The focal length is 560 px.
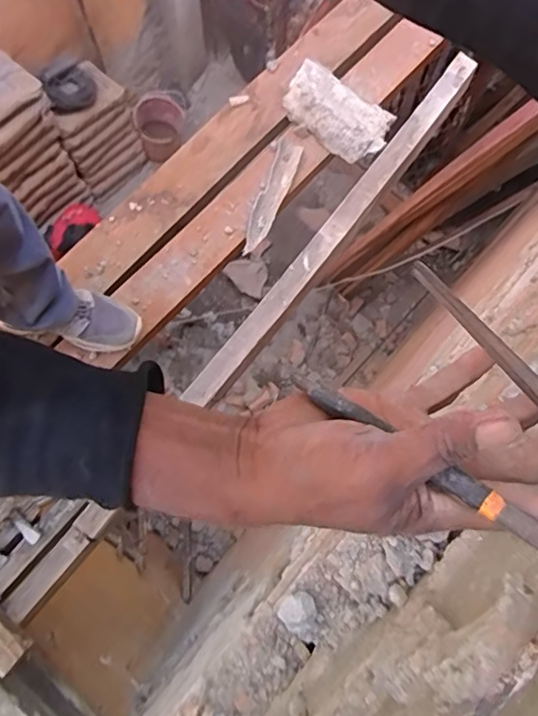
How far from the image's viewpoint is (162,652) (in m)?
1.69

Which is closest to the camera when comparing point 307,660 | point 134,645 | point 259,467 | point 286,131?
point 259,467

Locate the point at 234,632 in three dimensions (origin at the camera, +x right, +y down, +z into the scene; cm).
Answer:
(-5.9, 47.1, 95.4)

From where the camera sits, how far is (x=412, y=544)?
0.76m

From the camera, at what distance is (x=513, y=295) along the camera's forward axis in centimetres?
114.5

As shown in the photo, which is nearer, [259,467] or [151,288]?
[259,467]

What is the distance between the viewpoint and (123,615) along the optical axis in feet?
5.45

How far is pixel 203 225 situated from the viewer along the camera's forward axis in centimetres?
122.1

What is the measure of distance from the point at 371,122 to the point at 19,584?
1207 mm

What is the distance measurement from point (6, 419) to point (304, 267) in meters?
0.86

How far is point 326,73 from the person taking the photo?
1.30m

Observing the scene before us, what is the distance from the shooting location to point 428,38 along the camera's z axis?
1.32m

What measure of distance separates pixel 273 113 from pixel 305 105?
0.262 ft

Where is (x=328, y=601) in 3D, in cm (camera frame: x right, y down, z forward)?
(9.0, 36.9, 84.5)

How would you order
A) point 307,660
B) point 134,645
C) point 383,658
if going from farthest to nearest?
point 134,645
point 307,660
point 383,658

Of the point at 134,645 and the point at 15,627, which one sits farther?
the point at 134,645

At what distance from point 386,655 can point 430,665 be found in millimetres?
96

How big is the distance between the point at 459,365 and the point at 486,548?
0.43 metres

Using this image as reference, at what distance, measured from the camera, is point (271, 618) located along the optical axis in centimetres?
93.2

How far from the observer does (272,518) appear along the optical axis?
0.27 m

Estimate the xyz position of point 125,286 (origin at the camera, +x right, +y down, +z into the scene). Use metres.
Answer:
(-0.301, -0.151, 1.167)

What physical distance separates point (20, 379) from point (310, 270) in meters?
0.86

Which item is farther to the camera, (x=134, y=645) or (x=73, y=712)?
(x=134, y=645)
